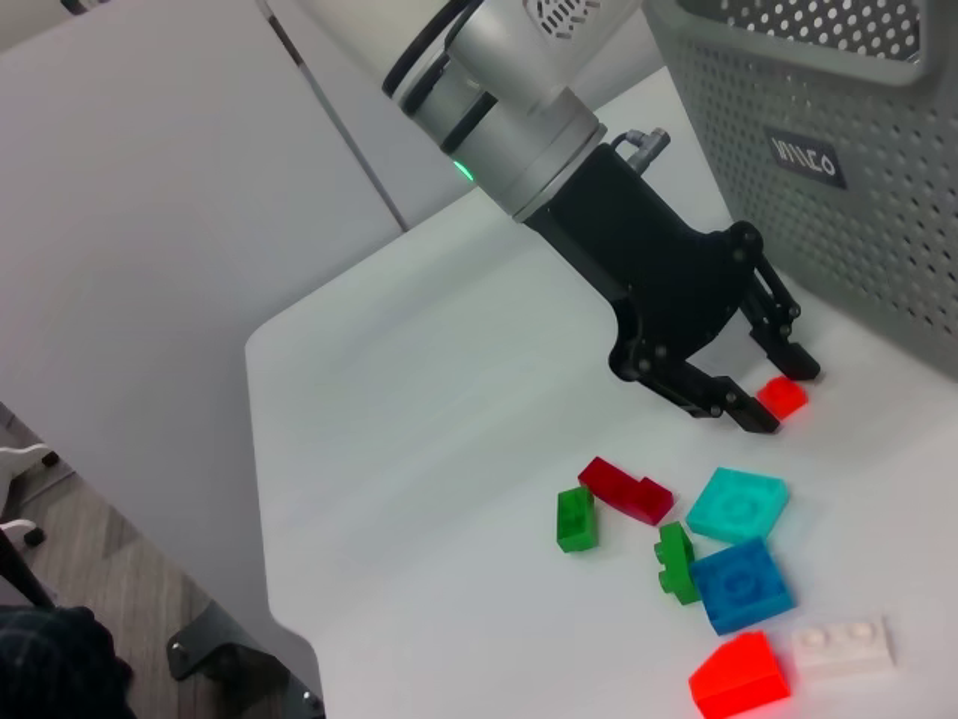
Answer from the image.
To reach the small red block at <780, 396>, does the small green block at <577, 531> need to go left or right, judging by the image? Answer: Right
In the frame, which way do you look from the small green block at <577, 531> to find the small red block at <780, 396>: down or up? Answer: Up
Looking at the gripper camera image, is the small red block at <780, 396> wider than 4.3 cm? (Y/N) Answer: N
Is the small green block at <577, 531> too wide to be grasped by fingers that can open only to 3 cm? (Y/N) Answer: N
